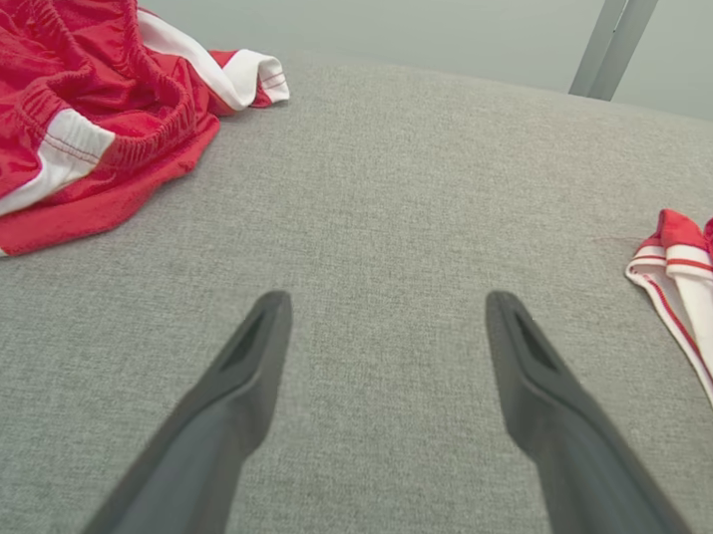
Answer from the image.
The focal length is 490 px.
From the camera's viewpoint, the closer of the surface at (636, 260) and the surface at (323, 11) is the surface at (636, 260).
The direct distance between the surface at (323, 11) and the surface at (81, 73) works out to 53.5 centimetres.
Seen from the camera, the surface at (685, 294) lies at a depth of 22.3 centimetres.
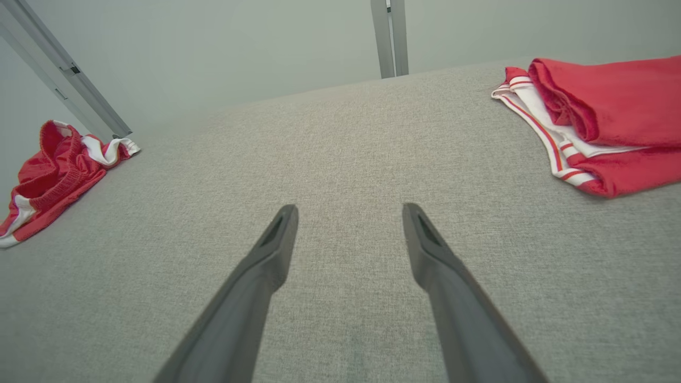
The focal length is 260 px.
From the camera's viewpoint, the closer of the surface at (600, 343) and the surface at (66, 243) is the surface at (600, 343).
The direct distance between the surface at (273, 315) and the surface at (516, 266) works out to 16.9 centimetres.
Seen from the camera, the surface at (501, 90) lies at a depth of 29.2 centimetres.
